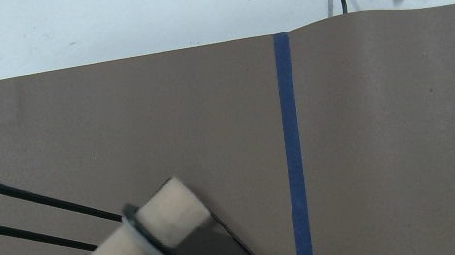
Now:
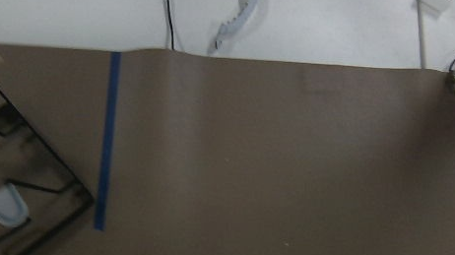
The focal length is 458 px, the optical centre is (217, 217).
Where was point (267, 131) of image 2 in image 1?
out of view
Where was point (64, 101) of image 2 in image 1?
[224, 139]
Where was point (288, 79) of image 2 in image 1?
out of view
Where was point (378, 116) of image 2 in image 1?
out of view
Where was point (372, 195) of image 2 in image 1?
out of view
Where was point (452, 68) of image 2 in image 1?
out of view
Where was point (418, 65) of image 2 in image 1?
out of view
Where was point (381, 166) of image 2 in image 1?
out of view
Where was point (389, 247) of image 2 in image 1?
out of view
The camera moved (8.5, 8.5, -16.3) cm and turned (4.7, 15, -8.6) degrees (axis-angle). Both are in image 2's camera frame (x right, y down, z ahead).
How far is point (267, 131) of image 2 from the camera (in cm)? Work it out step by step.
Same point in image 1: out of view, so can't triangulate
Estimated depth ≈ 48.0 cm
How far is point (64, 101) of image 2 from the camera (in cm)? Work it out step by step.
Same point in image 1: (224, 139)
Lens distortion: small
With the camera's turn undone = (224, 139) rotated by (-4.7, -15, 8.6) degrees = (112, 168)
Parallax in y = 168 - 101 = 67 px
Pixels from centre = 168 - 217 = -49 px
Depth = (focal length × move down - pixels from centre × move ahead) / parallax = (458 × 8.5 - (-49) × (-16.3)) / 67 = (3893 - 798.7) / 67 = 3094.3 / 67 = 46.2 cm
